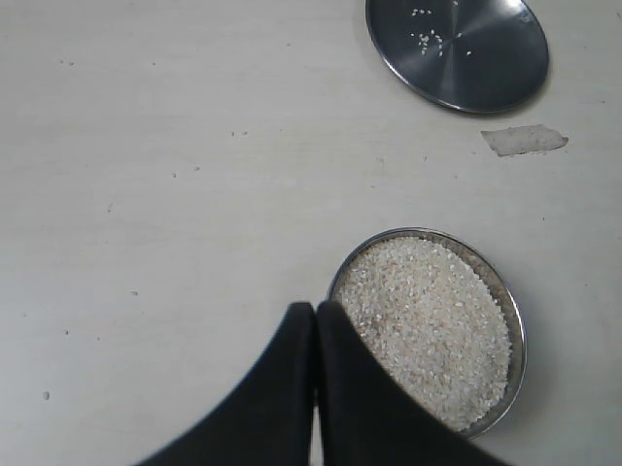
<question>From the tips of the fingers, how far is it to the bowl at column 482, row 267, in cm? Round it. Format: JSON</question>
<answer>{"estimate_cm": 27}</answer>
